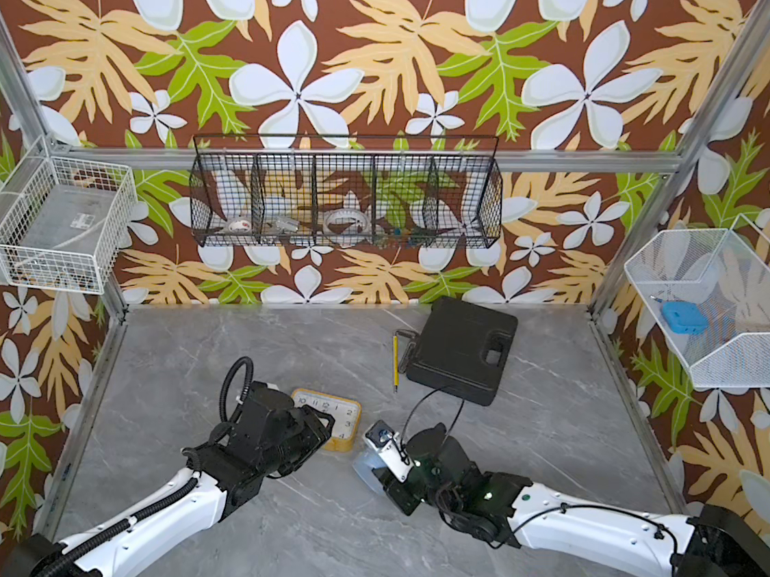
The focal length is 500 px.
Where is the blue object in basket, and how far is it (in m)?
(682, 316), 0.849 m
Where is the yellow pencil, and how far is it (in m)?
(396, 346), 1.152 m
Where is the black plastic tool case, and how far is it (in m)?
(460, 349), 1.069 m
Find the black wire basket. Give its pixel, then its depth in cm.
(316, 190), 98.2 cm
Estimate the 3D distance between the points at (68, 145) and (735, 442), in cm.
129.0
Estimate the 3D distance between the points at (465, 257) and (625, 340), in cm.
42.6
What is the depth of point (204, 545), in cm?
87.0
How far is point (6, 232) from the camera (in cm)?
78.6
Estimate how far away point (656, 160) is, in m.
0.953
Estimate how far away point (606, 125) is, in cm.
91.3
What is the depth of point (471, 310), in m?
1.165
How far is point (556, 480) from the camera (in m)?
0.951
